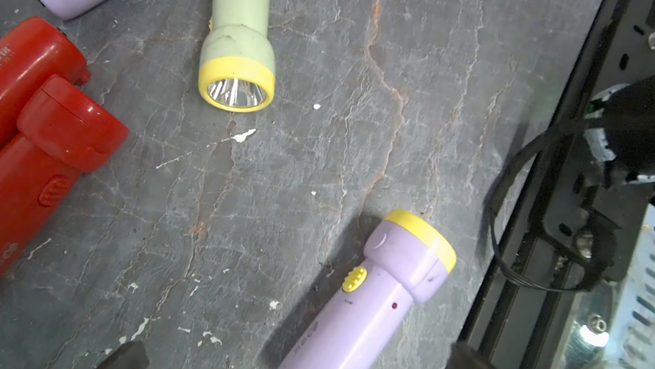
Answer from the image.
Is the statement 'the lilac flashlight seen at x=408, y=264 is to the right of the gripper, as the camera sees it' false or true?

true

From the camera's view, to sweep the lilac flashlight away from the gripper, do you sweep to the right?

yes

